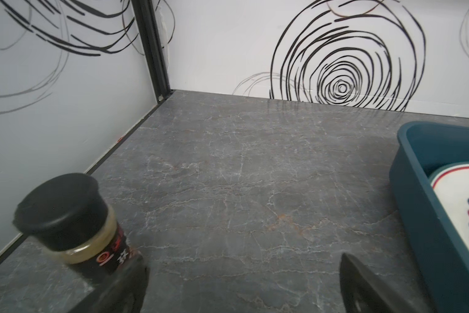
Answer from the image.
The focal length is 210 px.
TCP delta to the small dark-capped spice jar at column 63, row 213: Left by 4.0 inches, up by 0.1 inches and forward by 1.1 inches.
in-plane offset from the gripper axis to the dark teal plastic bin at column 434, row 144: Right by 9.5 inches and down by 1.1 inches.
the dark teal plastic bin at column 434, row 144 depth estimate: 10.2 inches.
